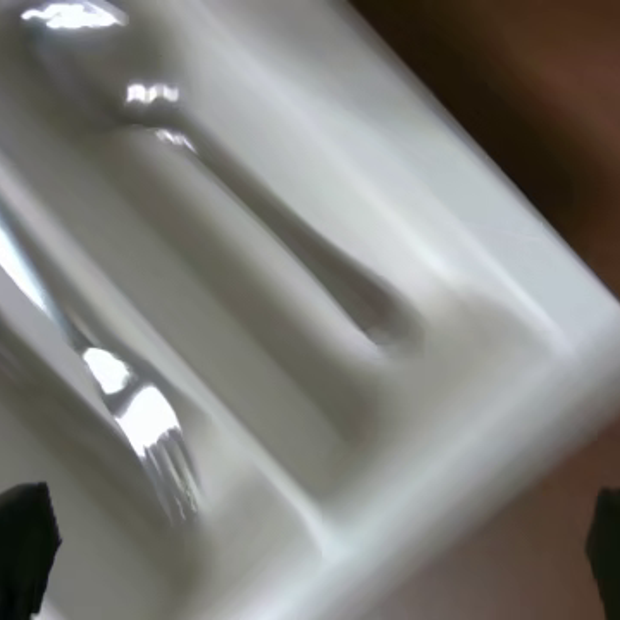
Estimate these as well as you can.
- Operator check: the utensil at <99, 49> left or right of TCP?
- Left, that's it.
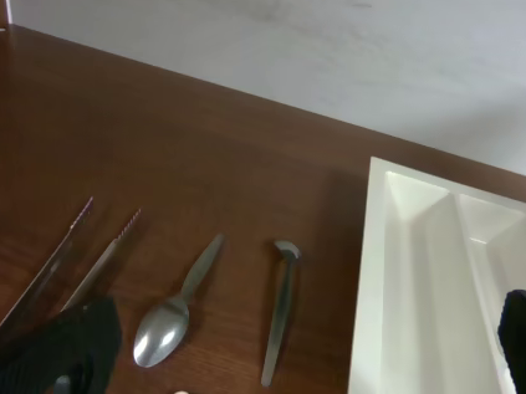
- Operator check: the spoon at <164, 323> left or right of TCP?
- Left, that's it.
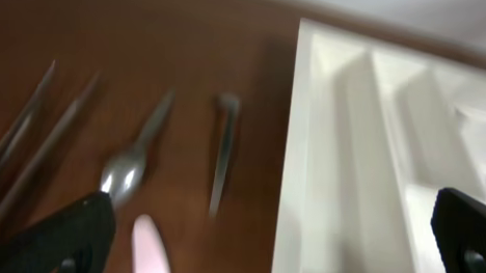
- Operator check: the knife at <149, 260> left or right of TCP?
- Left, that's it.
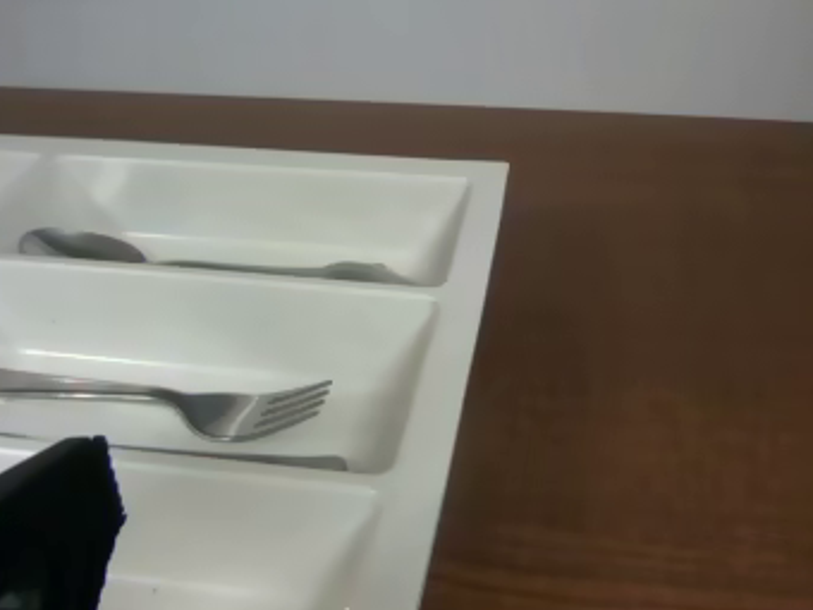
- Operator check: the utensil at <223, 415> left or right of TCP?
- Left, that's it.
